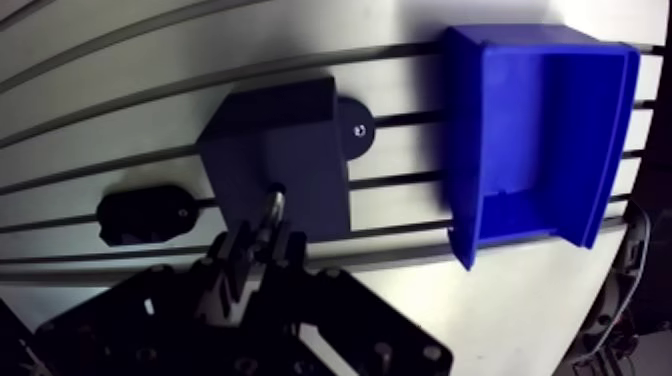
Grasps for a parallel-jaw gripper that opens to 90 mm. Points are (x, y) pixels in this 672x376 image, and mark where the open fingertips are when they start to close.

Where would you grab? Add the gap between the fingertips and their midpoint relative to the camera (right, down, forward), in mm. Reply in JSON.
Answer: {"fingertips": [[426, 149], [504, 146]], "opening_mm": 51, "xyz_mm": [82, -31, 223]}

